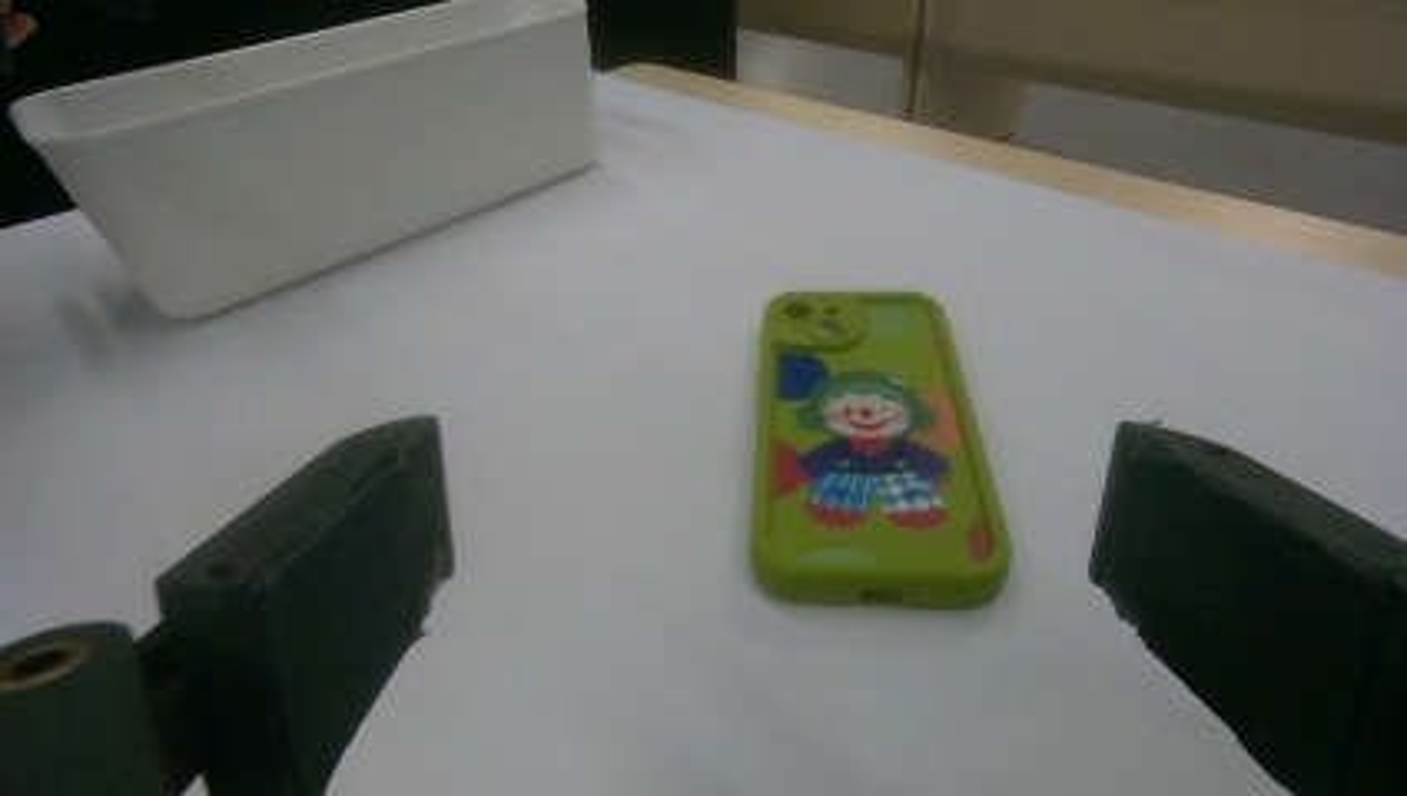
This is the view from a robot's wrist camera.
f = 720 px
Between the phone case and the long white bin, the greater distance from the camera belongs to the long white bin.
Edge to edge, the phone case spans 0.073 metres.
